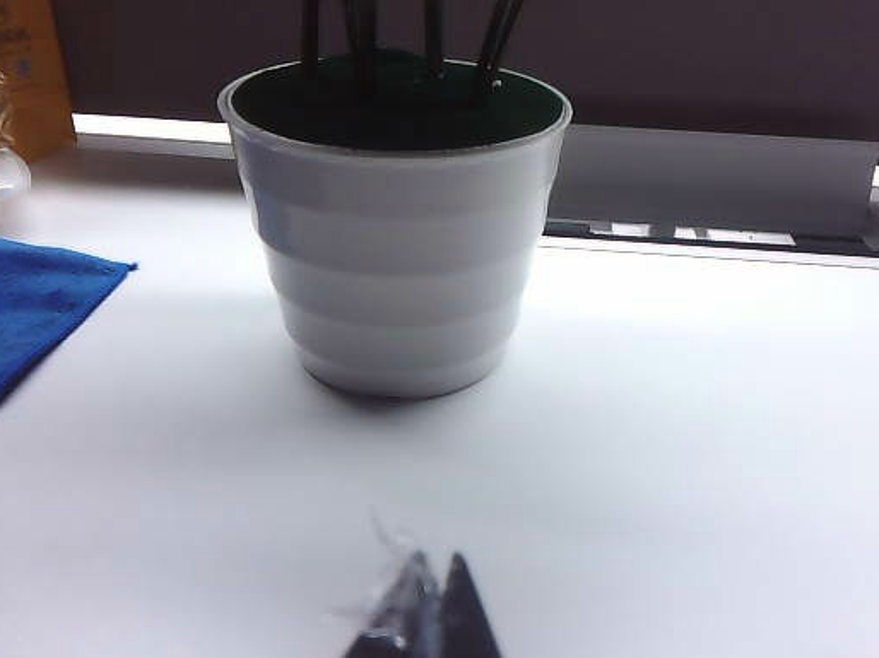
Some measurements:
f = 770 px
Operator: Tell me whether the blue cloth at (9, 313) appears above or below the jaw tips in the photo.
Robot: above
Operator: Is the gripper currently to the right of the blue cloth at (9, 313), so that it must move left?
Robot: yes
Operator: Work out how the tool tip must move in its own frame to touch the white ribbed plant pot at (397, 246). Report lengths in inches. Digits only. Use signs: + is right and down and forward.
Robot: [-1.6, 2.6, 8.7]
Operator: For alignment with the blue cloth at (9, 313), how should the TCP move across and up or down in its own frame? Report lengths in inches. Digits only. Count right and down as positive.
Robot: [-10.5, 5.7]
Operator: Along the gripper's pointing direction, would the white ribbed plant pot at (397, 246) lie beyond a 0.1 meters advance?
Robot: yes
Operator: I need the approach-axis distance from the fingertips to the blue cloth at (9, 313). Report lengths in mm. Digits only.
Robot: 294
